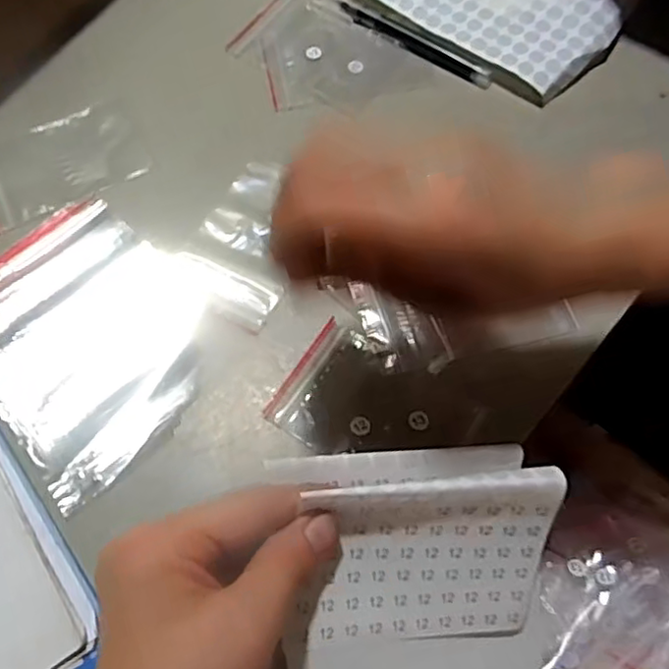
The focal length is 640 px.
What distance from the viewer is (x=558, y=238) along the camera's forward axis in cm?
23.7

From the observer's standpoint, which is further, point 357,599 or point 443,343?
point 443,343

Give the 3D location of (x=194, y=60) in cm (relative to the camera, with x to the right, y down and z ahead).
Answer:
(-9.5, -18.4, 43.7)

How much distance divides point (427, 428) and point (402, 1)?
29.1 centimetres

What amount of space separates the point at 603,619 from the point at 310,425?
219 millimetres

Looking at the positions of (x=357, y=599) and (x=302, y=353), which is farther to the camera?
(x=302, y=353)

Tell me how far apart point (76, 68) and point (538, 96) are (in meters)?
0.30

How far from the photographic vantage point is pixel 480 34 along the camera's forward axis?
435 mm

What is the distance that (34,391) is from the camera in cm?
32.5

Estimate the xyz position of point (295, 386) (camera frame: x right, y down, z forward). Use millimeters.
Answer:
(-21, 28, 337)

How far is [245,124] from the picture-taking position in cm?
41.8

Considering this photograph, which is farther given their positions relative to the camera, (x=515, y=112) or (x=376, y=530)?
(x=515, y=112)

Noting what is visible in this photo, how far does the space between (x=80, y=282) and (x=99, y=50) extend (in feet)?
0.61

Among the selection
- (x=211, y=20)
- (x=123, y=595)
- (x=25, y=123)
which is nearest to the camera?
(x=123, y=595)

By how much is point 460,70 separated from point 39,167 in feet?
0.90

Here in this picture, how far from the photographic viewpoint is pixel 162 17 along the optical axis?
1.493ft

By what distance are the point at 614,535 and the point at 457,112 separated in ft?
0.92

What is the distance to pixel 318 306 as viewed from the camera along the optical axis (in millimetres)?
355

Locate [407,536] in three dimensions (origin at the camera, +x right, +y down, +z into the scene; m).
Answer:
(0.032, 0.091, 0.289)

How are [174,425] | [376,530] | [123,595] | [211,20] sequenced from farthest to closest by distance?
[211,20] → [174,425] → [376,530] → [123,595]

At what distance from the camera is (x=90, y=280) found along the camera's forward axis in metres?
0.35

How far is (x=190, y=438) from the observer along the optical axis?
32.4 cm

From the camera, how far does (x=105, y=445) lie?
1.036 ft
